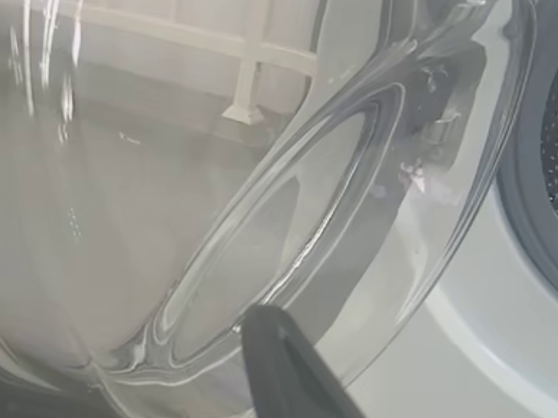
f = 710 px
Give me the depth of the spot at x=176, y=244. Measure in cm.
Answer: 26.8
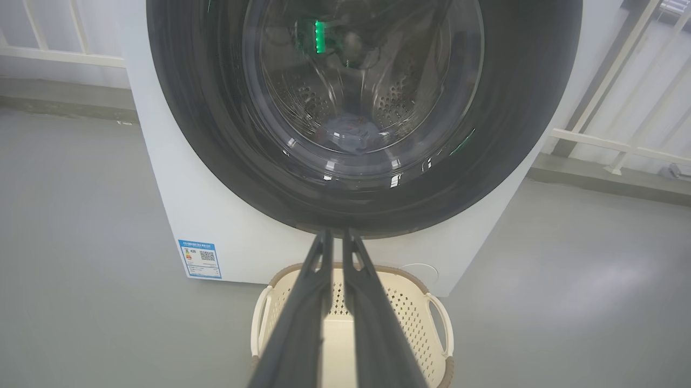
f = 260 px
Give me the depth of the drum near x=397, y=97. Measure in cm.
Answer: 35.7
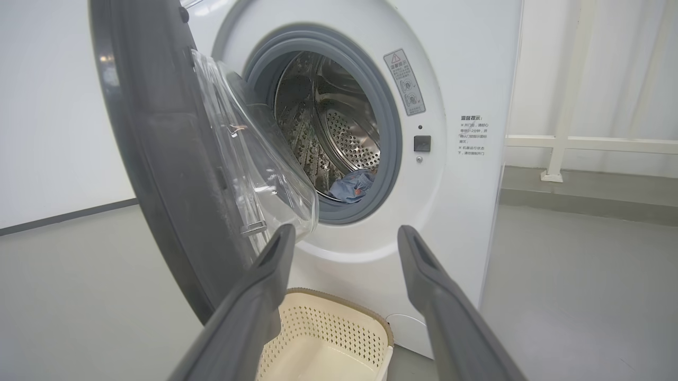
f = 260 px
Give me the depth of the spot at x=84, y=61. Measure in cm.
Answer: 136.9
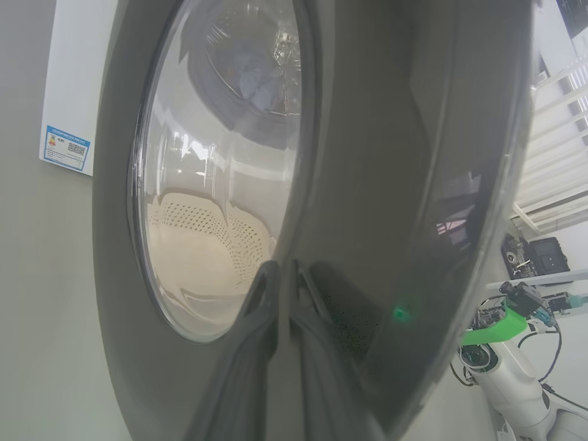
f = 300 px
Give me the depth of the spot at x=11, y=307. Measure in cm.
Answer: 48.4
